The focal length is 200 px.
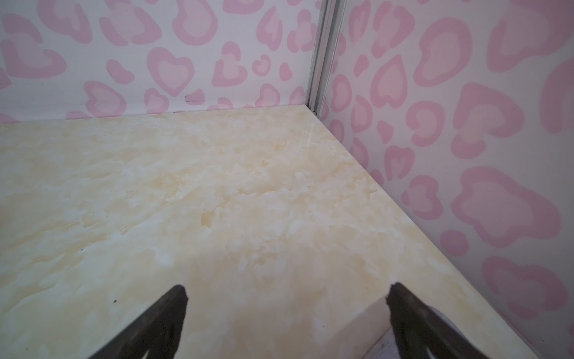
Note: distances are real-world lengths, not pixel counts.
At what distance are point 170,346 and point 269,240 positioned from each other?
0.138 m

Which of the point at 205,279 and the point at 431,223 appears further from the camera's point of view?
the point at 431,223

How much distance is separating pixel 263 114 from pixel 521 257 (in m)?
0.408

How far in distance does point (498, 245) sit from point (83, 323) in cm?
40.8

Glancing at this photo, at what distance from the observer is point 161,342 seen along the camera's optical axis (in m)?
0.078

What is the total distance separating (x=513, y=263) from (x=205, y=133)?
17.10 inches

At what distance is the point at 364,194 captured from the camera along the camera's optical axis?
28.5 centimetres

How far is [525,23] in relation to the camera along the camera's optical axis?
0.632ft

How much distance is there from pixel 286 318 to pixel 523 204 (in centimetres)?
26.7

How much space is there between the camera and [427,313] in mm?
73

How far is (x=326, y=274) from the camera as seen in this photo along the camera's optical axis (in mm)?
199

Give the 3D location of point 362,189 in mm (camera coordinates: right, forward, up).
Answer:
(107, 291, -14)

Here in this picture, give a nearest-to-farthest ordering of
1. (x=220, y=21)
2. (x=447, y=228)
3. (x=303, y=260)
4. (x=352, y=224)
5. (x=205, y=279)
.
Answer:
(x=205, y=279), (x=303, y=260), (x=352, y=224), (x=447, y=228), (x=220, y=21)

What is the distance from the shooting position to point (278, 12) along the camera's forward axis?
37.1cm

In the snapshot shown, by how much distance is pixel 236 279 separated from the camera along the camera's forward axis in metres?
0.186

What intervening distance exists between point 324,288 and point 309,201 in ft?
0.326

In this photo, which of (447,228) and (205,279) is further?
(447,228)

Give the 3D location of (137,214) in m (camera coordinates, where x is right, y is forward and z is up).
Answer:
(-0.161, 0.218, -0.036)

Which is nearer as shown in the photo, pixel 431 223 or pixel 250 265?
pixel 250 265

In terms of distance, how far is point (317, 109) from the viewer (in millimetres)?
506

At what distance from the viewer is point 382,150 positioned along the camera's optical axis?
364 millimetres

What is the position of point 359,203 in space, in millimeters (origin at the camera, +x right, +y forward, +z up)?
(97, 271, -30)

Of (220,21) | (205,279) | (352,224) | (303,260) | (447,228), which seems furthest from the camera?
(220,21)
